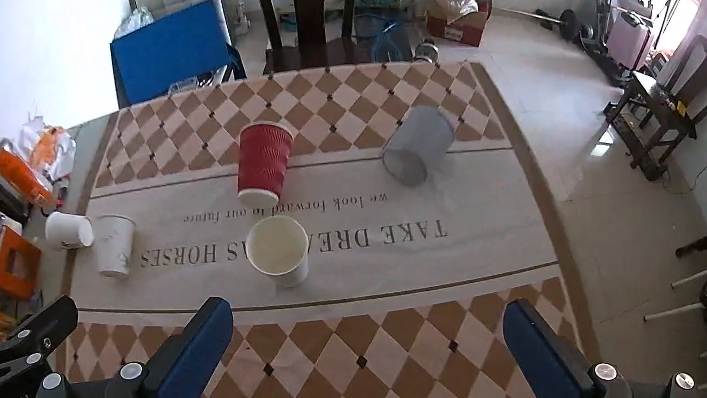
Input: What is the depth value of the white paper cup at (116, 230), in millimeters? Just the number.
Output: 400
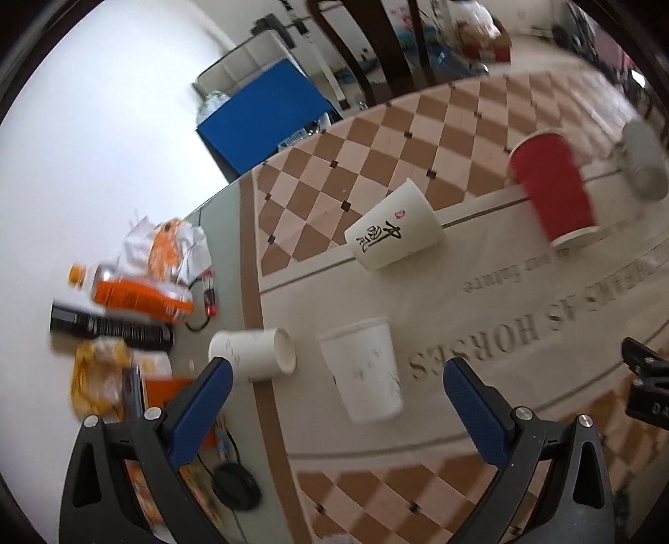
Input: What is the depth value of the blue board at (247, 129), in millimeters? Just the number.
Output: 787
